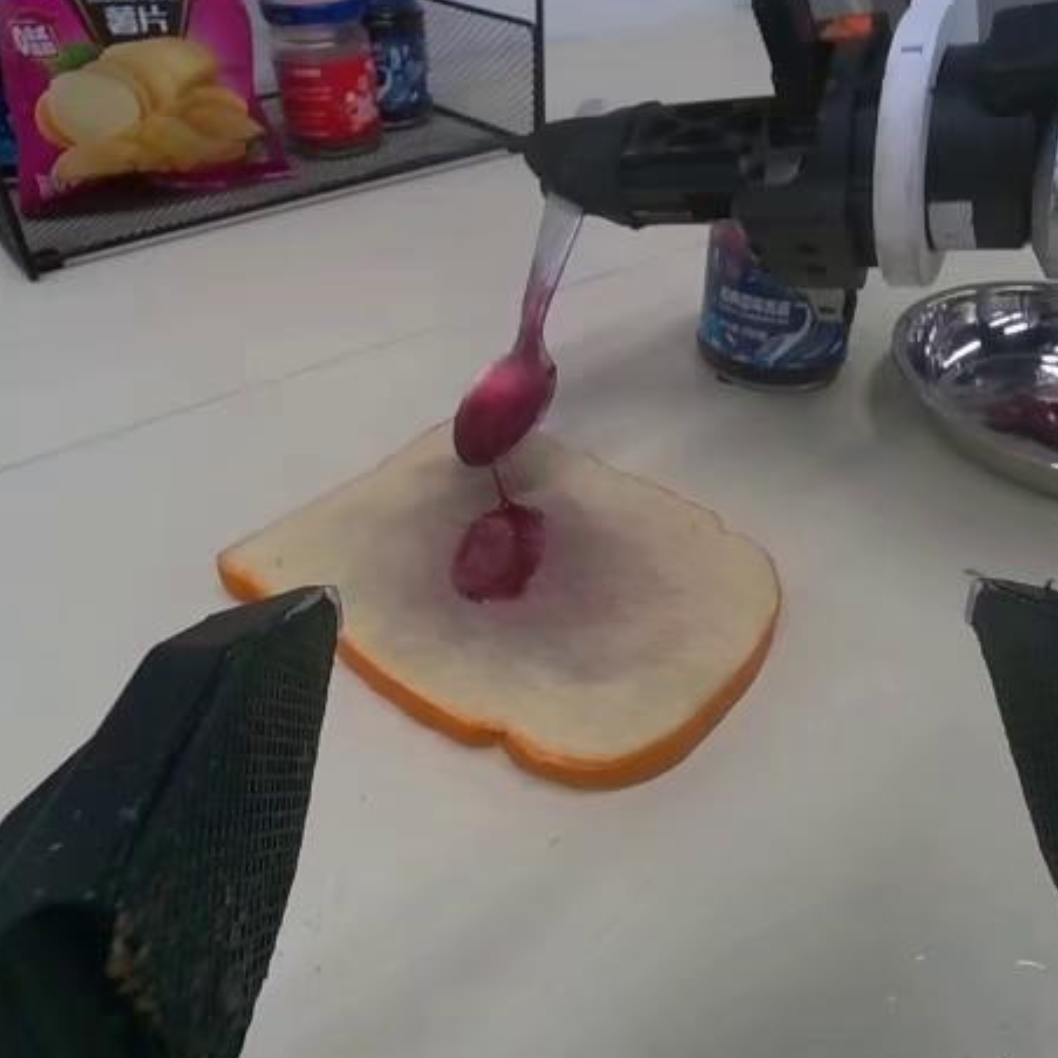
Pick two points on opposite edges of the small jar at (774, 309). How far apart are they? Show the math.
Physical size ~ 5.4 cm
Endpoints: (704, 298), (851, 323)
Size in pixels = sqrt((851 - 704)**2 + (323 - 298)**2) = 149 px
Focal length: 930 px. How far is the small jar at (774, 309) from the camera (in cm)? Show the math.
Depth = focal length * physical size / size in pixels = 930 * 5.4 / 149 = 33.7 cm
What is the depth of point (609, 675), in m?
0.22
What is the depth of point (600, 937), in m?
0.18
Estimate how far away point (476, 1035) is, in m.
0.17
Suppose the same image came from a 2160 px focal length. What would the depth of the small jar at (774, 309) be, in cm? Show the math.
Depth = focal length * physical size / size in pixels = 2160 * 5.4 / 149 = 78.3 cm
